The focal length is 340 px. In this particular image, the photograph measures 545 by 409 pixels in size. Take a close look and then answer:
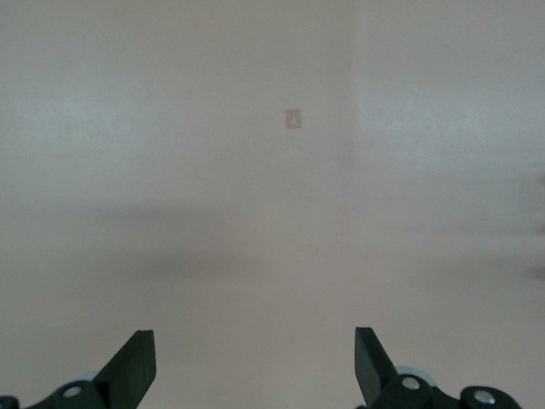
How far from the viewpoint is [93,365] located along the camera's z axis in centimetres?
59.7

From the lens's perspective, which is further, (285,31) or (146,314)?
(146,314)

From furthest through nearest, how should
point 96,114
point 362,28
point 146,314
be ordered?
point 146,314 → point 96,114 → point 362,28

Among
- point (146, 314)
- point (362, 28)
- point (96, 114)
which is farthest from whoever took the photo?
point (146, 314)

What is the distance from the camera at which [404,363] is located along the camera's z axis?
0.568 metres

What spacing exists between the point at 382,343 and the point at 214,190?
38.2cm

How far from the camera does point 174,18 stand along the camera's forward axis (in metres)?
0.523

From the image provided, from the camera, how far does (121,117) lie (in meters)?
0.544

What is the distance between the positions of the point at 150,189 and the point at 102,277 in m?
0.176

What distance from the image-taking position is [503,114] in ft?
1.686

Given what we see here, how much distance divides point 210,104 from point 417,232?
15.35 inches

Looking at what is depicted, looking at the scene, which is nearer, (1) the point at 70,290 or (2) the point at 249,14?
(2) the point at 249,14

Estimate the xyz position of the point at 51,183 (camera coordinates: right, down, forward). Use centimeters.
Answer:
(-36.5, -3.6, 56.3)

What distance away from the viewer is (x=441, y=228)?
53.9 cm

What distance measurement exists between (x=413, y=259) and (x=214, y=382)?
1.317 ft

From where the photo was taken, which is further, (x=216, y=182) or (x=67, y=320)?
(x=67, y=320)

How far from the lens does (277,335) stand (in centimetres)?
57.4

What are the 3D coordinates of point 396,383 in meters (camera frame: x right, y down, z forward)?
(0.039, 0.056, 0.104)

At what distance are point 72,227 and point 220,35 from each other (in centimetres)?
39.7

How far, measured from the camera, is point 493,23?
1.639 ft

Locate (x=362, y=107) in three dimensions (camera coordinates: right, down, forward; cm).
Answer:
(14.1, -15.1, 52.4)

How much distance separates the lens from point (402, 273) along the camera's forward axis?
551mm

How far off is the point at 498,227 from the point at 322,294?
0.303m
